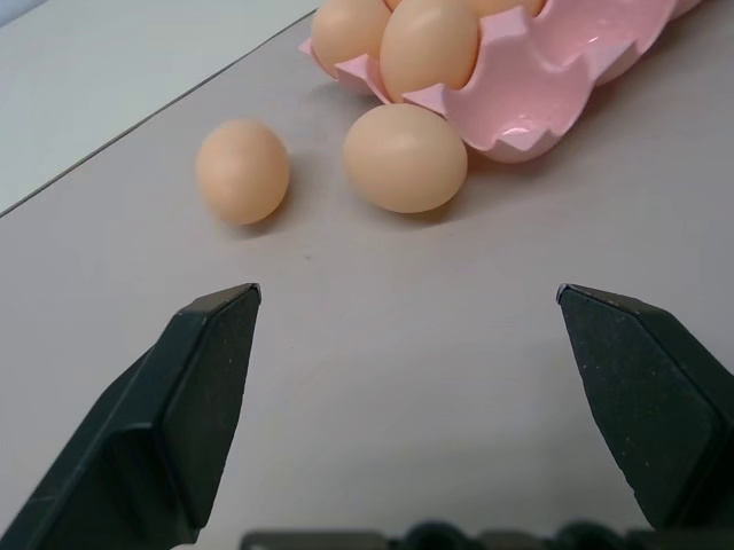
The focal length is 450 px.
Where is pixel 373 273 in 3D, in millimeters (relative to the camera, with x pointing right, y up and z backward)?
(2, 2, -163)

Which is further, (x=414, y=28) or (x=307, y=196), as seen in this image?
(x=307, y=196)

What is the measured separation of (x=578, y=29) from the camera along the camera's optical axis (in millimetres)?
173

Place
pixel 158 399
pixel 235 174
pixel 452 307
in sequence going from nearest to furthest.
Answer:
pixel 158 399
pixel 452 307
pixel 235 174

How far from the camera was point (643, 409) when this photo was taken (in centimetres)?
7.3

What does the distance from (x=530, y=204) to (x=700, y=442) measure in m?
0.111

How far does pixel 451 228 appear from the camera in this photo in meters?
0.164

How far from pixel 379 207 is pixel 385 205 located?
2.2 cm

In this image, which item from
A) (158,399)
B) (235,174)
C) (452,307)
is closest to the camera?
(158,399)

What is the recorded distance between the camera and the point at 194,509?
6.7 cm

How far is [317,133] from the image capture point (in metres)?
0.218

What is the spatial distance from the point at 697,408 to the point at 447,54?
0.146m

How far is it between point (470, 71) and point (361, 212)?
0.223 feet

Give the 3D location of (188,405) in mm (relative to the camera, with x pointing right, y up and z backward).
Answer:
(-26, -18, -64)

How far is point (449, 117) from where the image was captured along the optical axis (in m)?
0.160

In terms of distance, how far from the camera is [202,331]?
7.1 centimetres

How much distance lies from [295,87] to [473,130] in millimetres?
126

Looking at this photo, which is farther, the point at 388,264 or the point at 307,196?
the point at 307,196

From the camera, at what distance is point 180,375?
6.3 cm

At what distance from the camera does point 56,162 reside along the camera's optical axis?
0.927 ft

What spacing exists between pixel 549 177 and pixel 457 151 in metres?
0.039

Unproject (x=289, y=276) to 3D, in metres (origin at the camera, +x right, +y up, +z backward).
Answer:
(-0.030, 0.001, -0.174)
